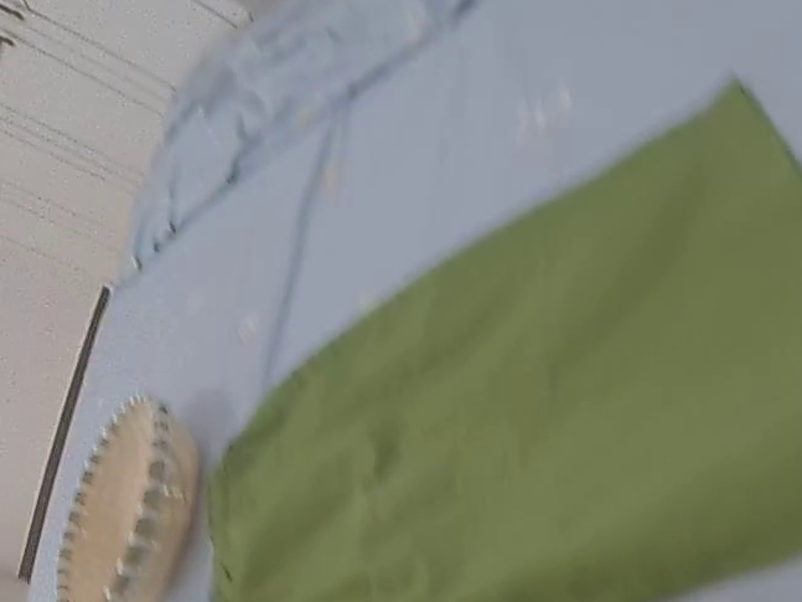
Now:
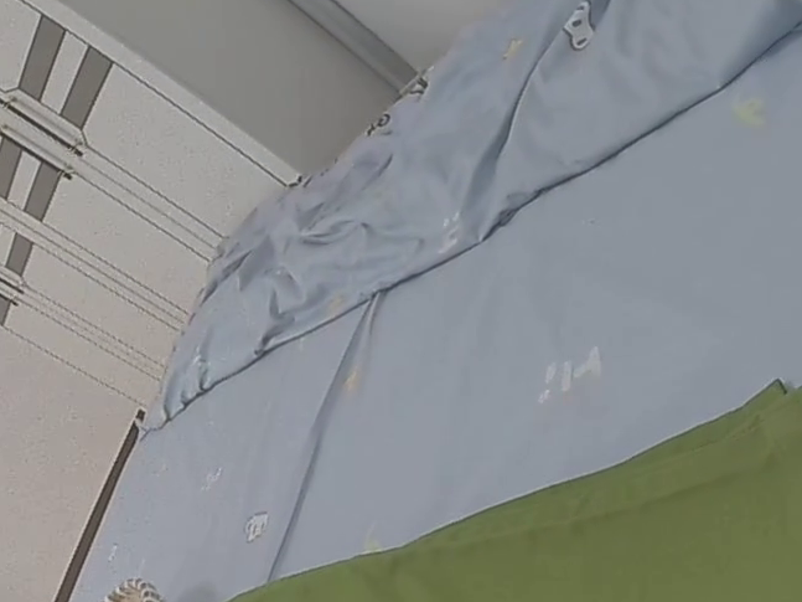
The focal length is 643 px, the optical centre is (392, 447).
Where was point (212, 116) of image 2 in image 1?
out of view
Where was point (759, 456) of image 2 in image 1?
[716, 137]
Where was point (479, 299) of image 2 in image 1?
[447, 76]
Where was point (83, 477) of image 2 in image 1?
[55, 363]
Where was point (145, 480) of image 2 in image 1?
[125, 328]
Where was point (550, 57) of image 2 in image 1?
out of view
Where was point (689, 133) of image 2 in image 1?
out of view
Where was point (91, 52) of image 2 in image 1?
out of view
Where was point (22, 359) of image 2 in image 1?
out of view
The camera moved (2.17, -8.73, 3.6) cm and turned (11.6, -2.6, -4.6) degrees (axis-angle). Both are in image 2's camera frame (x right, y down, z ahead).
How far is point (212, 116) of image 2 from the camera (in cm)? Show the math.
Match in image 1: out of view, so can't triangulate
Estimated depth ≈ 123.3 cm
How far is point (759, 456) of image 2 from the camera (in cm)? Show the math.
Match in image 1: (716, 137)
Lens distortion: too large to triangulate
Estimated depth ≈ 27.1 cm
